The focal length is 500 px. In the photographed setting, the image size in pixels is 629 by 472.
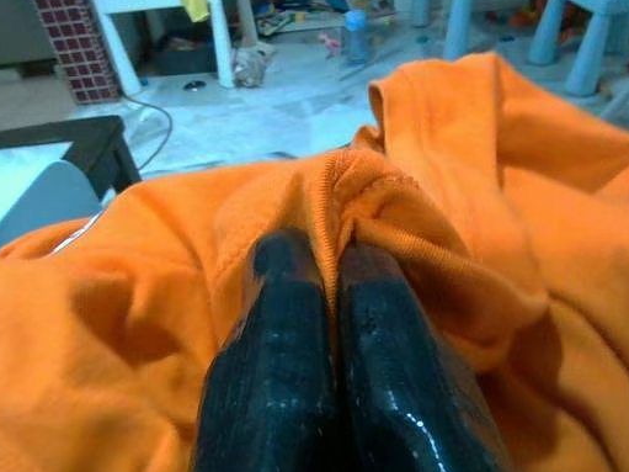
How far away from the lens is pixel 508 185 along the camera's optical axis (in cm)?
14.5

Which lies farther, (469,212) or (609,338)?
(469,212)

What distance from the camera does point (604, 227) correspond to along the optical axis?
0.386 ft

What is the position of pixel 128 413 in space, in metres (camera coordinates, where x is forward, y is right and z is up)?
(0.088, -0.033, -0.032)

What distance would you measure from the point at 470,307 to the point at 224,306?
48mm

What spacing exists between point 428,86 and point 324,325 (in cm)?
12.8

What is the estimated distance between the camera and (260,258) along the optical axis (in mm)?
81

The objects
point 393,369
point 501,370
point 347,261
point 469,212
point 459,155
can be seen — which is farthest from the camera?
point 459,155

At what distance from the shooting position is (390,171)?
95mm

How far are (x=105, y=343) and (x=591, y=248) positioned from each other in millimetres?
108

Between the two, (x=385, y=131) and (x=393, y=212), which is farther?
(x=385, y=131)

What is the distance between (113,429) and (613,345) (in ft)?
0.321

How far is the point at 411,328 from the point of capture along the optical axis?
0.215 ft

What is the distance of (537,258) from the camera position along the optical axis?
116mm

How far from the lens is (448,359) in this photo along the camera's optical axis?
0.064 metres

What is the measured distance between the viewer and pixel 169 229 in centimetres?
13.7

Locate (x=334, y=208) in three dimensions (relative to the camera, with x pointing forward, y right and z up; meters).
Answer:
(0.090, 0.003, 0.005)
